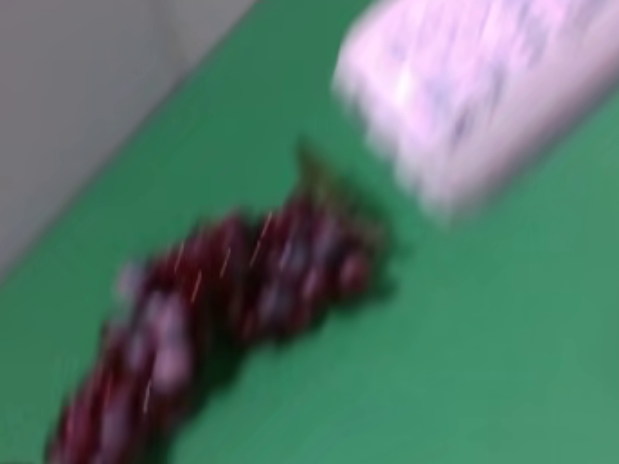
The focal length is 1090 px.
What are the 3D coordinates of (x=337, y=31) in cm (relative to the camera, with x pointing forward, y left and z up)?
(63.9, -1.6, 11.7)

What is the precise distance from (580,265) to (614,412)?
0.071 meters

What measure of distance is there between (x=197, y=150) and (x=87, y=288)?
0.102 m

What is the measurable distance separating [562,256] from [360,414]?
0.341ft

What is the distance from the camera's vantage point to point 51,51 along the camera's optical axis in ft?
1.964

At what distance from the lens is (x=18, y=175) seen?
0.604 metres

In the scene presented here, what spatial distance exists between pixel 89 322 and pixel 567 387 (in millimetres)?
247

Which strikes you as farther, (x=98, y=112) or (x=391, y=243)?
(x=98, y=112)

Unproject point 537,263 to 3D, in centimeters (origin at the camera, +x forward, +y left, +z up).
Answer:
(44.4, -9.3, -1.3)

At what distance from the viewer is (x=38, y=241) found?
0.596 m

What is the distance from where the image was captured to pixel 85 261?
57.2cm

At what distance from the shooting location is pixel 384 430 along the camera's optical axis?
42.0 cm

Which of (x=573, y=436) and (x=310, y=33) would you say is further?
(x=310, y=33)

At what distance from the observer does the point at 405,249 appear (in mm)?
476

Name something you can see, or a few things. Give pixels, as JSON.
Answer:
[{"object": "can", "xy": [574, 2]}]

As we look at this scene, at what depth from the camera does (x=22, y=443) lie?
50.1 centimetres

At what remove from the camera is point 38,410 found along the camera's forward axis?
1.675ft
